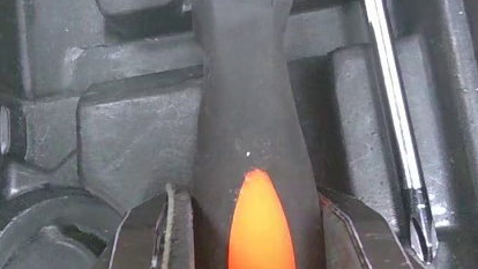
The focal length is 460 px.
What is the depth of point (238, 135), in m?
0.083
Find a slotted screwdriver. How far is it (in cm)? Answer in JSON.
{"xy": [422, 230], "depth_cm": 9.6}
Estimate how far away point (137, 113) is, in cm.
10.7
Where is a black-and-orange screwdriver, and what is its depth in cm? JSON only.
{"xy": [260, 267], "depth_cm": 7.6}
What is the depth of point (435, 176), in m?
0.098
